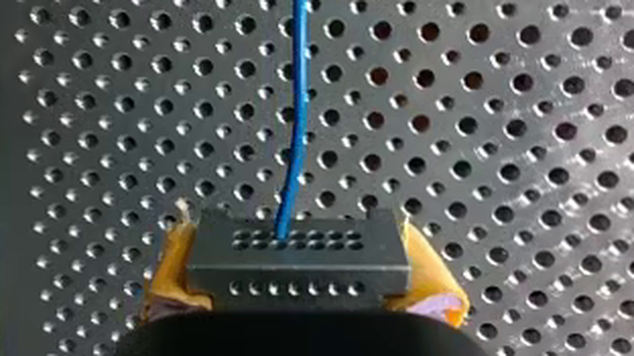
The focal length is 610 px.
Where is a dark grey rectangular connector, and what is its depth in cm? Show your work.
Pixel: (336, 269)
Edges: (189, 260), (407, 260)
Size in the image = 407 - 189 = 218 px
Real size: about 4.0 cm
Distance = focal length * real size / size in the image = 610 * 4.0 / 218 = 11.2 cm
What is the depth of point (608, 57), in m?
0.252
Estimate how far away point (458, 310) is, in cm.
11.6
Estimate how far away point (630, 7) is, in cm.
24.4
